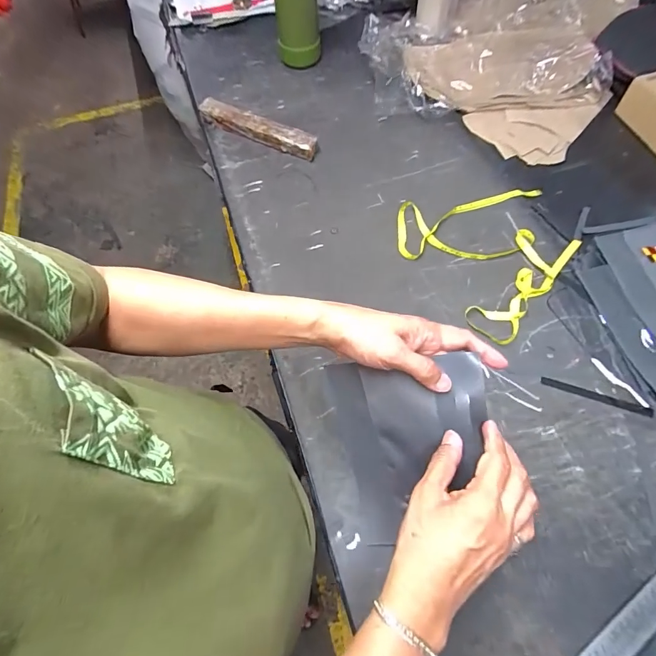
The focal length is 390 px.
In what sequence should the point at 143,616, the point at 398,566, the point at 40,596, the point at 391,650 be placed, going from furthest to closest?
1. the point at 398,566
2. the point at 391,650
3. the point at 143,616
4. the point at 40,596

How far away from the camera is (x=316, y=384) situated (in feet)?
1.78

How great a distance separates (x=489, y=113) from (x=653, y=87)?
0.30 metres

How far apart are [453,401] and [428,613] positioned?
0.17 m

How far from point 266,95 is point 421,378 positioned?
824mm

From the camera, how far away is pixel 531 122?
836mm

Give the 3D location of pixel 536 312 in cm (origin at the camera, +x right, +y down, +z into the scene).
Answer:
(32.2, -2.4, 59.0)

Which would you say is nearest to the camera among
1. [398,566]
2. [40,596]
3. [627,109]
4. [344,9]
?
[40,596]

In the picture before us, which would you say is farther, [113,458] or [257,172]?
[257,172]

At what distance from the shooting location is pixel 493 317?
22.93 inches

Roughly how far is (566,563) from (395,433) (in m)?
0.26

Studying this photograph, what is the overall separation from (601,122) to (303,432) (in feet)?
2.93

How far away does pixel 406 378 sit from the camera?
1.266 feet

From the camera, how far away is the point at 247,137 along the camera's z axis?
795mm

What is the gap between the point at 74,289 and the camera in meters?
0.32

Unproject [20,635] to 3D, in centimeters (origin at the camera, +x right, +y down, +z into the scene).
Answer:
(-13.0, 13.0, 16.7)

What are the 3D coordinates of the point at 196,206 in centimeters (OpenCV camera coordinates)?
(-69.0, -63.5, 205.5)

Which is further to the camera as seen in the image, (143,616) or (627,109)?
(627,109)

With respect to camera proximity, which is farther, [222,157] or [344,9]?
[344,9]

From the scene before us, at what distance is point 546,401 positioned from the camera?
20.61 inches

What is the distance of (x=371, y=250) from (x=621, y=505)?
0.49 metres

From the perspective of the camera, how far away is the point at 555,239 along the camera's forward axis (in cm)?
65.7

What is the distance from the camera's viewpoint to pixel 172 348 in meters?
0.39
